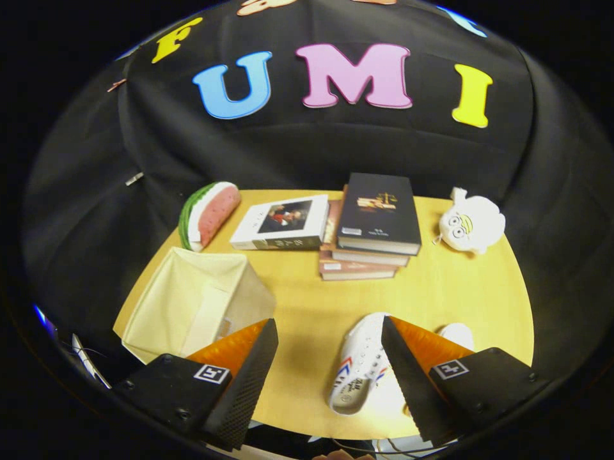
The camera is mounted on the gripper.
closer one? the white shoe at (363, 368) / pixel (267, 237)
The white shoe at (363, 368)

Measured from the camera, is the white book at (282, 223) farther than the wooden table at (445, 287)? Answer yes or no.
Yes

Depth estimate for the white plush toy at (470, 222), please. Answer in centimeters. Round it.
41 cm

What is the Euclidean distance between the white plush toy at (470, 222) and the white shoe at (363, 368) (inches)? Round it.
18 in

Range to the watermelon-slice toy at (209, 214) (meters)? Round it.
0.62 m

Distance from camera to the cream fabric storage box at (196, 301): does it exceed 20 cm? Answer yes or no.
Yes

